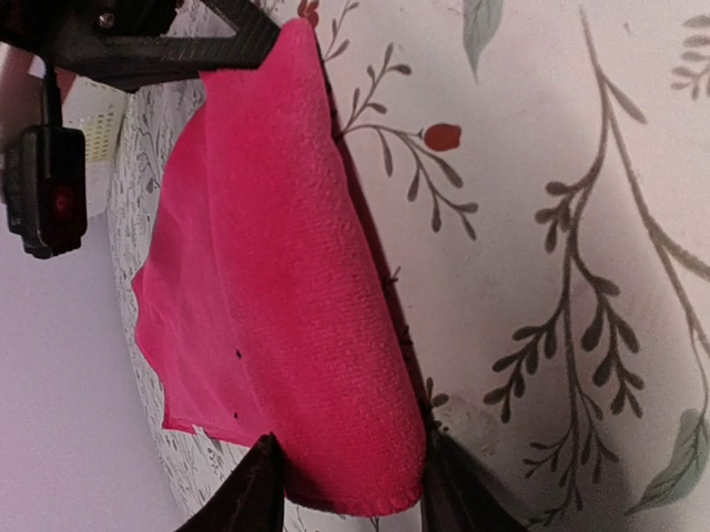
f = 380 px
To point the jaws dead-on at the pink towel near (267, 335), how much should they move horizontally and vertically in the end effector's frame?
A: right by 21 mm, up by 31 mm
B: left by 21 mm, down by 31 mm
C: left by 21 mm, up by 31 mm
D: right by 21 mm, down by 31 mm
C: left by 21 mm, up by 31 mm
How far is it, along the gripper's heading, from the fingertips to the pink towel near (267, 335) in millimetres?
12 mm.
